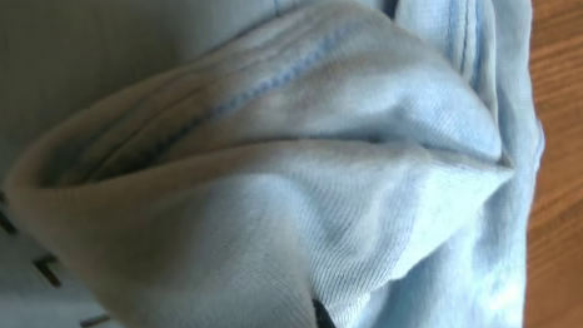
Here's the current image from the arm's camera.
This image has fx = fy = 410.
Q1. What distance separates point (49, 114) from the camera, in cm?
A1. 10.6 cm

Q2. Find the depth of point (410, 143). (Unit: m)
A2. 0.126 m

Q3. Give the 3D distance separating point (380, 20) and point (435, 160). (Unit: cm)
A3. 4.6 cm

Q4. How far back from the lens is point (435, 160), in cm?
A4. 12.6 cm

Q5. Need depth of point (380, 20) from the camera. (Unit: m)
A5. 0.122 m

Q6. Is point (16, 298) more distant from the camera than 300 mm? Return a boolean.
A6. false

